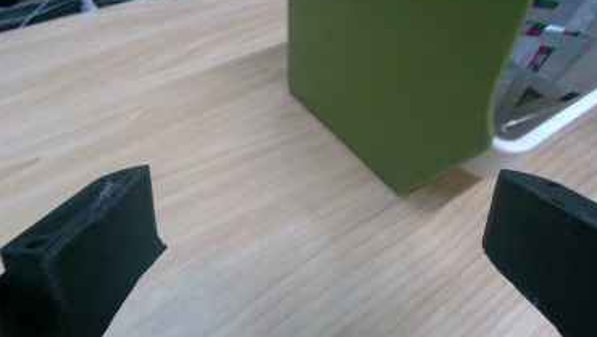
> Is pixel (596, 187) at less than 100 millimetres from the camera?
nope
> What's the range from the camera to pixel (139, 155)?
22.3 centimetres
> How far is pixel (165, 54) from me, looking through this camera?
30.0 centimetres
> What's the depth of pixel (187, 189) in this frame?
20.6 centimetres
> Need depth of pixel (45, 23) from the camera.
33.3 centimetres
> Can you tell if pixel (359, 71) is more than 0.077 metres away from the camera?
yep
